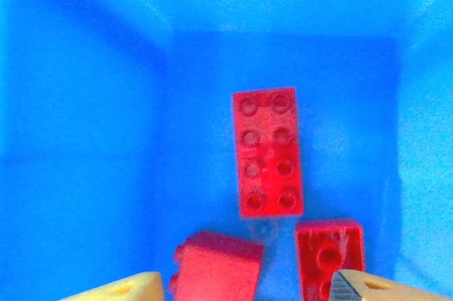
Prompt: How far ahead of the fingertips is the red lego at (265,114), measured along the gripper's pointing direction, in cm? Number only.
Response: 8.7

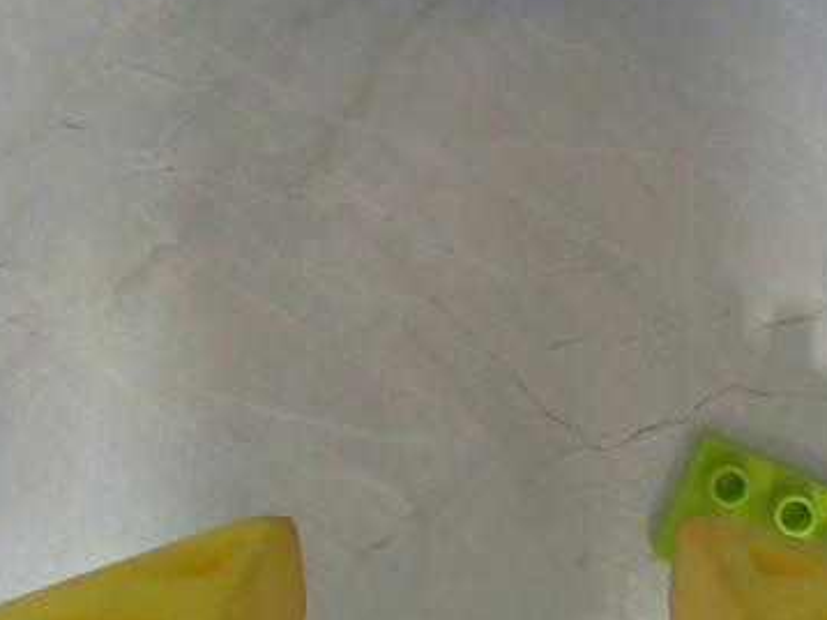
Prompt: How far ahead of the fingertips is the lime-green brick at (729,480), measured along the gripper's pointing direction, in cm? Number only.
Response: 9.2

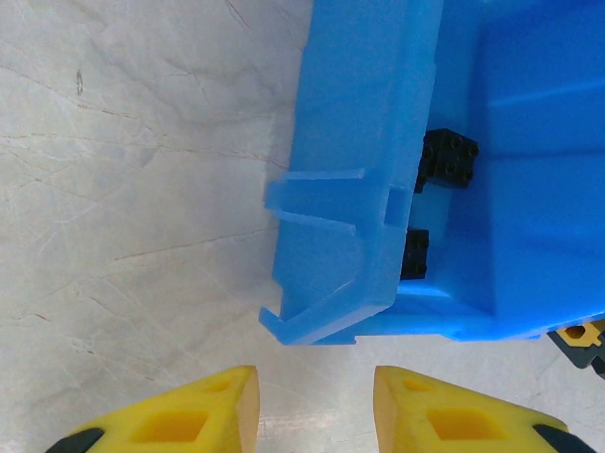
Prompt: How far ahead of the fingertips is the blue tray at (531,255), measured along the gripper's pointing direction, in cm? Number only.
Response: 12.7

